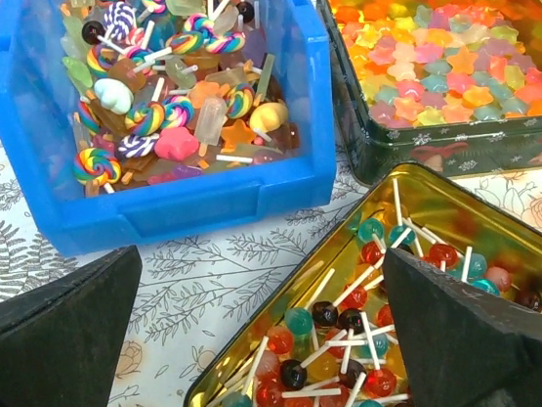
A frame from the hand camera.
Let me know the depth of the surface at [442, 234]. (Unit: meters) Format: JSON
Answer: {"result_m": 0.241}
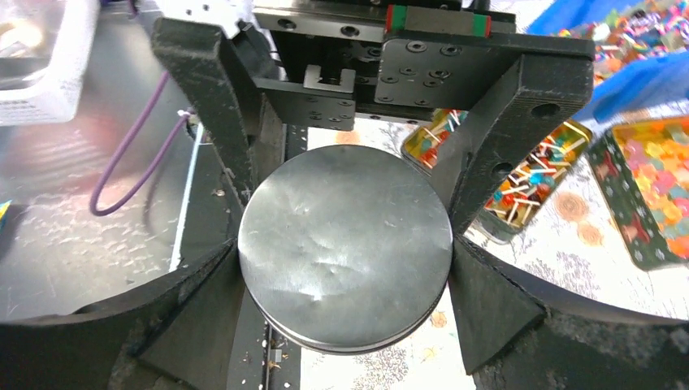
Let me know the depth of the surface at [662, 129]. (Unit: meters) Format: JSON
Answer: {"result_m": 0.440}
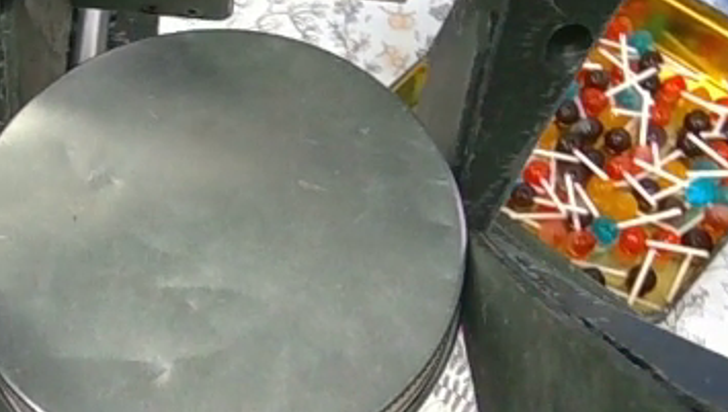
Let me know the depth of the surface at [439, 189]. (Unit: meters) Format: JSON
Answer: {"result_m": 0.149}
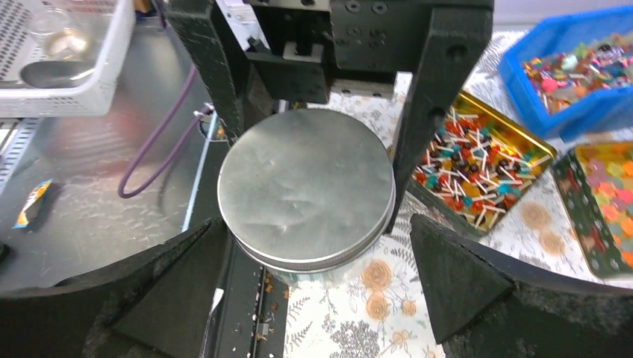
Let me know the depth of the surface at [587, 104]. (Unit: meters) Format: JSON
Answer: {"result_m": 0.403}
